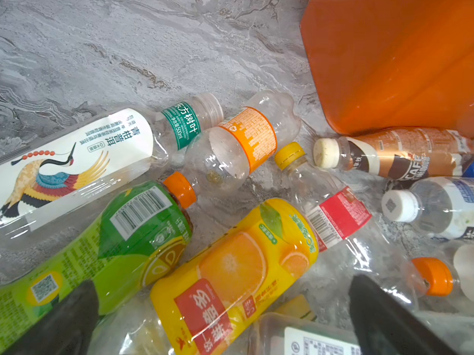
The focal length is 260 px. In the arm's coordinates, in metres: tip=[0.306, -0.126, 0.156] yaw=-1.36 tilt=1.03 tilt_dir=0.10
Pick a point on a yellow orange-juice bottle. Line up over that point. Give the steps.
Yellow orange-juice bottle: pixel (233, 278)
Where the gripper would land: (197, 305)
Offset right in the image ~ 0.024 m
Offset up in the image ~ 0.015 m
Image right, in the arm's axes = (cos(yaw), sin(yaw)) = (cos(-1.36), sin(-1.36)) = (0.209, -0.978)
Image up, in the arm's axes = (-sin(yaw), cos(yaw)) = (0.978, 0.209)
Move = offset right * image right + offset up * image up = 0.024 * (0.209, -0.978) + 0.015 * (0.978, 0.209) = (0.020, -0.020) m
Target = tip + move = (0.306, -0.126) + (0.020, -0.020) = (0.326, -0.146) m
Length of the move = sqrt(0.020**2 + (-0.020)**2) = 0.028 m
Already lined up (within 0.02 m)? 0.028 >= 0.02, so no
